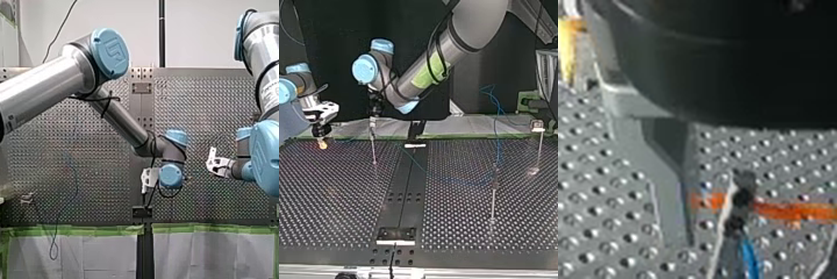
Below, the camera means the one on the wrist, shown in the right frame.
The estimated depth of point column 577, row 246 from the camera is 0.402 metres.
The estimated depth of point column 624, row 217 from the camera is 0.429 metres.
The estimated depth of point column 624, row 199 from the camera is 0.444 metres.
